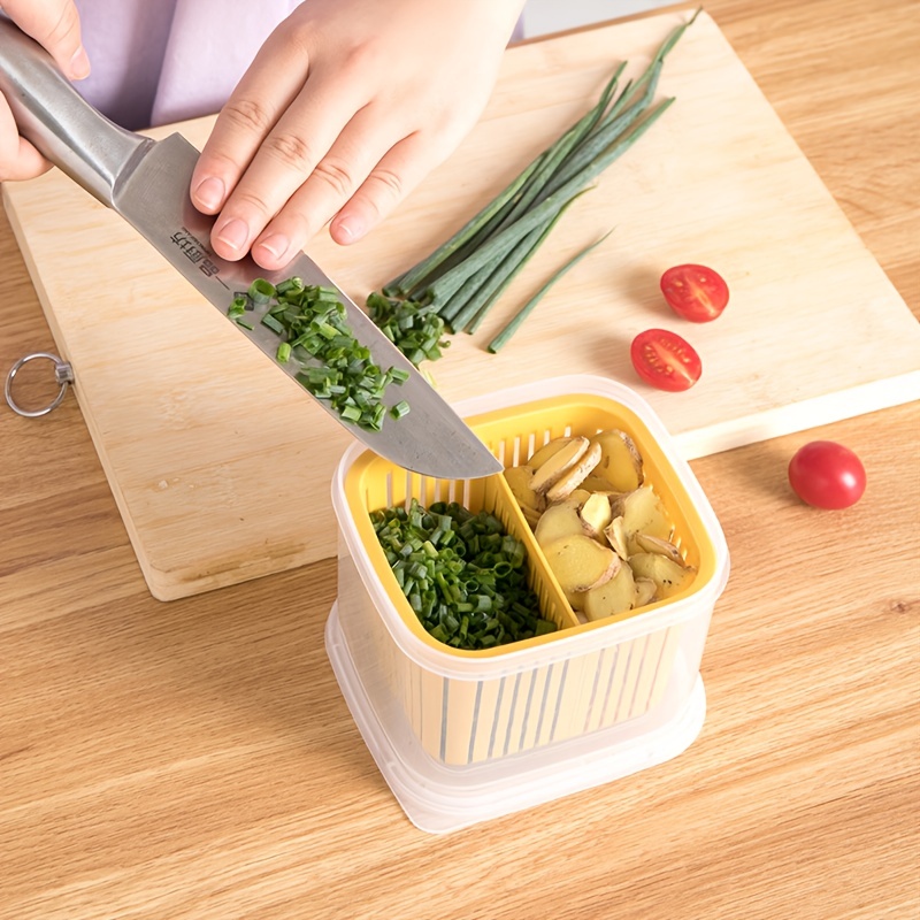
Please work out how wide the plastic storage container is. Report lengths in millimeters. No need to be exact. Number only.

128

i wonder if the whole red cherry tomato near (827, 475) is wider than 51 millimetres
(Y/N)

N

